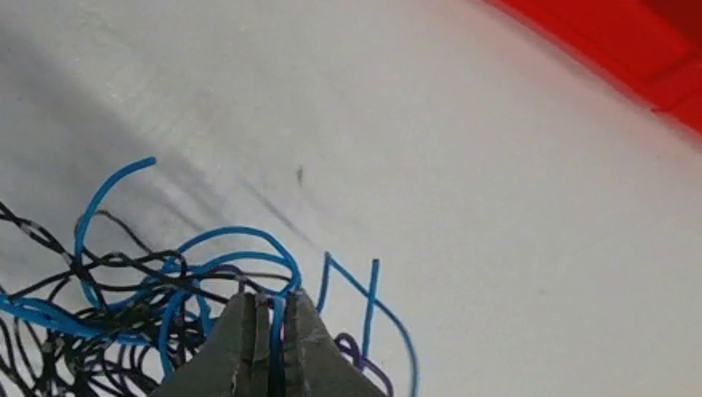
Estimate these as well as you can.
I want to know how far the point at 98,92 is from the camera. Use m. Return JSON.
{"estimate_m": 0.206}
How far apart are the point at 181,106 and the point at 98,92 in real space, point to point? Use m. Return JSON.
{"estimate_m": 0.026}
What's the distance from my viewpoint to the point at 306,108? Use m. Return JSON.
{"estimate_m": 0.240}
